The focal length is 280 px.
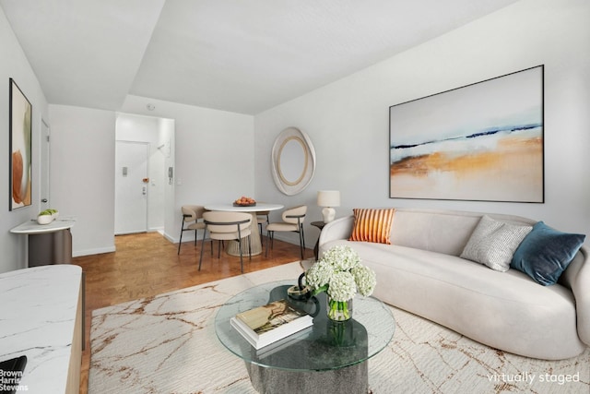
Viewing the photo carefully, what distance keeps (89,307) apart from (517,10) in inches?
179

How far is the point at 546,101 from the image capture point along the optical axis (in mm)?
2287

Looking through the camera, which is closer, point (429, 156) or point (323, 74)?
point (429, 156)

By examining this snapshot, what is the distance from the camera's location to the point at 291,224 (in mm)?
4266

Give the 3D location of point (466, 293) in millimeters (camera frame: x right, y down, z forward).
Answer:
(1183, 666, 1917)

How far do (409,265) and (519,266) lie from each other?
74 centimetres

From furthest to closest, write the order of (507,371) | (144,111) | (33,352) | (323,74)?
(144,111)
(323,74)
(507,371)
(33,352)

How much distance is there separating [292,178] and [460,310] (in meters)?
3.53

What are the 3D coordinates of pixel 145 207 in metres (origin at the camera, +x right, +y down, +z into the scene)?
(-3.43, 0.23, 6.38)

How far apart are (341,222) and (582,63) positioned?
8.04 feet

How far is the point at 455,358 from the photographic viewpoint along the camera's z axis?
5.71ft

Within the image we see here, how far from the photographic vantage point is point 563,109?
2205 mm

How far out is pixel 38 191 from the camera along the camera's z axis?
3.46m

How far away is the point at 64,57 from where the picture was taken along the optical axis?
268 cm

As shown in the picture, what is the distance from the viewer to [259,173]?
5992mm

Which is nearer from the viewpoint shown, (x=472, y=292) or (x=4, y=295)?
(x=4, y=295)

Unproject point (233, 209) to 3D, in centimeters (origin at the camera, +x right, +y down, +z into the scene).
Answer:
(-86, 18, 389)

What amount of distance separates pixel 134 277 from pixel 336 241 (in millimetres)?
2416

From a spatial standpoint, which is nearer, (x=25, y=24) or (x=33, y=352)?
(x=33, y=352)

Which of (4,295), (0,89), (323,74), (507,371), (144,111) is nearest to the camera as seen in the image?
(4,295)

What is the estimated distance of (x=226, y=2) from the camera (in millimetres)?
2346

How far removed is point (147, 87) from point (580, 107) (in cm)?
507

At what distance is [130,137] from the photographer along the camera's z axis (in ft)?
20.1
